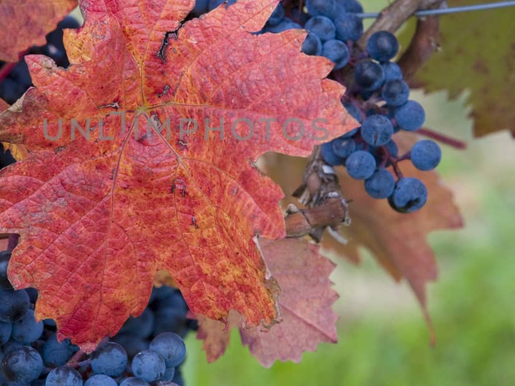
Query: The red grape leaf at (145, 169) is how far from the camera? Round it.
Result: The camera is 50 cm from the red grape leaf at (145, 169).
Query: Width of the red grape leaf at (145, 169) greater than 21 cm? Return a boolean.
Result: false
